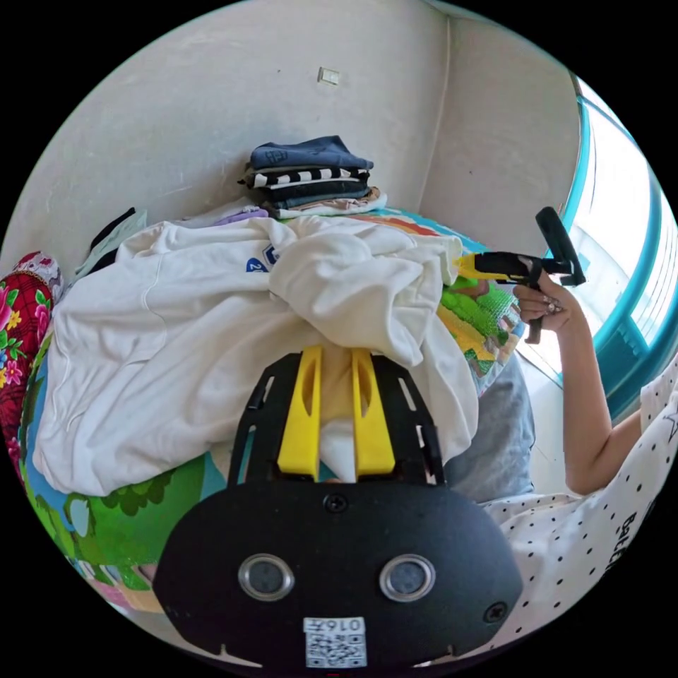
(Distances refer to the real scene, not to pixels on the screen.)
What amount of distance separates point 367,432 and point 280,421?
0.035m

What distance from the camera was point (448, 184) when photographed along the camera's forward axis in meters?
1.271

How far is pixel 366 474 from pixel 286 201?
850 millimetres

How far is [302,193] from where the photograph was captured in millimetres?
623

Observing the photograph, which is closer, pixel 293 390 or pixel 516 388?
pixel 293 390

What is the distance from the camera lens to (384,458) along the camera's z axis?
0.206ft

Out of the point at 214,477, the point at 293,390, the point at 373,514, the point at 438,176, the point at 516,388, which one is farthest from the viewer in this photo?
the point at 438,176

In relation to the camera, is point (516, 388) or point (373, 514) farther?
point (516, 388)

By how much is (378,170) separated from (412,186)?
465 millimetres

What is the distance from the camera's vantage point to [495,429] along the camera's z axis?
1.211 feet

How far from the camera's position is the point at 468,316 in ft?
1.055

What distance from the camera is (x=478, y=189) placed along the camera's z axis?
1111 millimetres

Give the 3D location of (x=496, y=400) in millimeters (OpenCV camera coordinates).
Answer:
(389, 136, 400)

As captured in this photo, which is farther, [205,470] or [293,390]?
[205,470]

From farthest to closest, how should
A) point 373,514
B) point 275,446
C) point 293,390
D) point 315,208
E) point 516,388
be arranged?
point 315,208 → point 516,388 → point 293,390 → point 275,446 → point 373,514

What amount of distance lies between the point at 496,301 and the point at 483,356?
19.7 centimetres

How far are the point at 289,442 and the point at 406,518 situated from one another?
4.8 cm

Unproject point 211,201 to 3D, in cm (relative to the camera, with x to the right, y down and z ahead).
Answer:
(-65.2, -71.9, 70.6)

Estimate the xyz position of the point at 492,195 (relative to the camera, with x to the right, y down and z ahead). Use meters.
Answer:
(1.225, -1.223, 1.049)

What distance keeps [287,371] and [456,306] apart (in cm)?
34.9

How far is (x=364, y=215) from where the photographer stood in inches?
29.73

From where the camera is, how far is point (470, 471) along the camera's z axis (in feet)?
1.168

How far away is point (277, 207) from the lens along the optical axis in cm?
63.9
